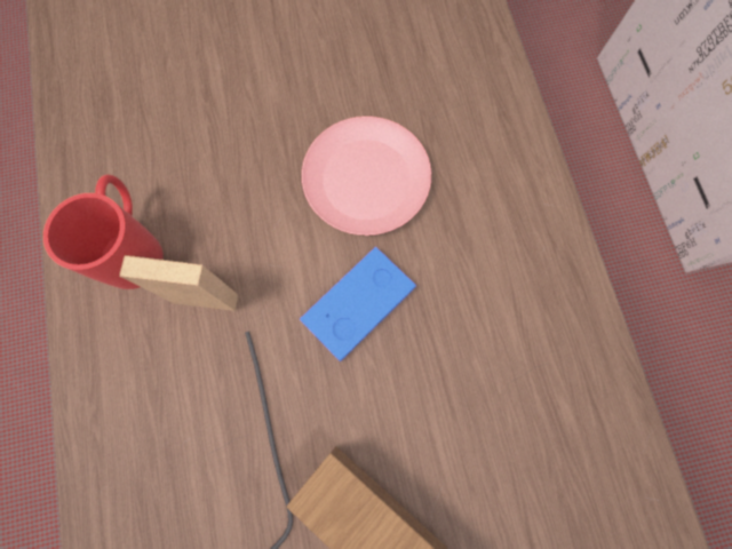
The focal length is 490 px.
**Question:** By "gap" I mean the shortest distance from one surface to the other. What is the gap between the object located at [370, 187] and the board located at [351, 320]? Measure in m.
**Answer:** 0.015 m

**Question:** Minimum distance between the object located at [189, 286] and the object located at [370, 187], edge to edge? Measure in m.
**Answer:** 0.135 m

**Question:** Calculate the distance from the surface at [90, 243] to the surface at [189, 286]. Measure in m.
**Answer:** 0.191 m

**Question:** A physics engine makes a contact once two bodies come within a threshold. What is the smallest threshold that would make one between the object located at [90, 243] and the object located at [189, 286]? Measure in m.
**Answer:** 0.027 m

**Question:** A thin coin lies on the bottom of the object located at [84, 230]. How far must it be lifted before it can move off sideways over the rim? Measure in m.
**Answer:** 0.098 m

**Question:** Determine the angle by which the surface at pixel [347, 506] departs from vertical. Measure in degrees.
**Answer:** 90 deg

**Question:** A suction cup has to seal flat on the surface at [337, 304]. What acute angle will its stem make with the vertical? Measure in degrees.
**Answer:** 0 deg

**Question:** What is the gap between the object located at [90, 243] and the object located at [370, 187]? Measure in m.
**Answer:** 0.188 m

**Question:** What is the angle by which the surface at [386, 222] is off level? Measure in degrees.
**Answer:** 29 deg

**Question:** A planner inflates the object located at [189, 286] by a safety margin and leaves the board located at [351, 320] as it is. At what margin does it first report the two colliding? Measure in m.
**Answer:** 0.081 m

